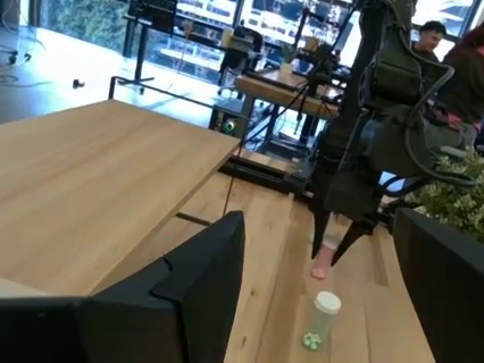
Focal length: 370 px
how much sideways and how much vertical for the gripper to target the white cap seen at (328,304)
34 mm right; 214 mm down
find the forward offset of the white cap seen at (328,304) from the fingertips along the gripper's axis
212 mm
